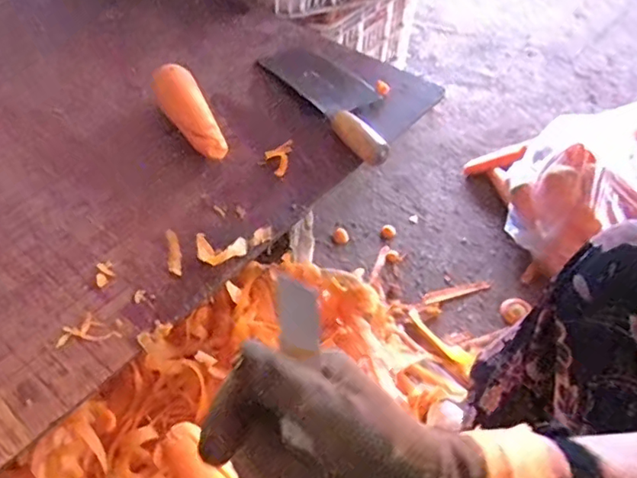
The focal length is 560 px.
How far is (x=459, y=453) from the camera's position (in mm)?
299

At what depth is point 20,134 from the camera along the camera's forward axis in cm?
65.0

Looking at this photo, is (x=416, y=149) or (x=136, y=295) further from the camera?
(x=416, y=149)

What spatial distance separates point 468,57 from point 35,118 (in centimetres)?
105.2

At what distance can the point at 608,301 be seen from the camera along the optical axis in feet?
1.55

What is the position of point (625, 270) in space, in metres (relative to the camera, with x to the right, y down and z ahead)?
(0.247, 0.026, 0.469)

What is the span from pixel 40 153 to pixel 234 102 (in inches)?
9.47

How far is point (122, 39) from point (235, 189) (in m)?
0.36

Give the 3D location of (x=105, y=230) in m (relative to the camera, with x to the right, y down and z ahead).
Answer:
(-0.217, -0.009, 0.562)

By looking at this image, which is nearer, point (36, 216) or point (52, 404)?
point (52, 404)

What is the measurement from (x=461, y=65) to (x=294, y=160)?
0.90m

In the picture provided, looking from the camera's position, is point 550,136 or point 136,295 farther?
point 550,136

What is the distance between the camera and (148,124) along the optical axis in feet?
2.18

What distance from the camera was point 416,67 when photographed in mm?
1364

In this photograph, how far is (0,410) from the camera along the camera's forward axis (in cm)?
43.4

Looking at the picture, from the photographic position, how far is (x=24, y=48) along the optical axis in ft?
2.55

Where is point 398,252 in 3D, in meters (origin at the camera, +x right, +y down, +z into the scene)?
(0.143, 0.024, 1.018)

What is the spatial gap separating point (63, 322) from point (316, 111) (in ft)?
1.23

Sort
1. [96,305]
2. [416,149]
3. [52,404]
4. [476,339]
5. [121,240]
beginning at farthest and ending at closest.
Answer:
[416,149], [476,339], [121,240], [96,305], [52,404]

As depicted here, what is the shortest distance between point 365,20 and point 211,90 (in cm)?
47.2

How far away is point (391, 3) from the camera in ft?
3.60

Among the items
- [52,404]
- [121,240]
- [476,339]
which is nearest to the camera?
[52,404]

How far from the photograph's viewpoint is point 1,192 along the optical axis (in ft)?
1.94
